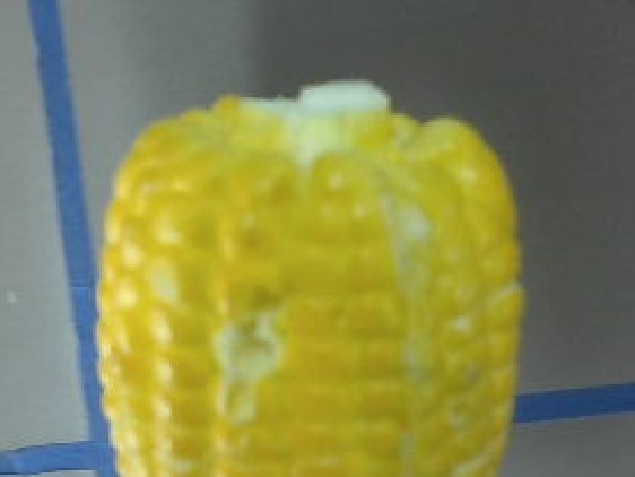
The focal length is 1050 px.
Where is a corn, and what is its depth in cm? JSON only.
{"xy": [312, 295], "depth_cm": 10.3}
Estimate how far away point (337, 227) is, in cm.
10.4
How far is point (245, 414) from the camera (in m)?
0.106
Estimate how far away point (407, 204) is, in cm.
10.7
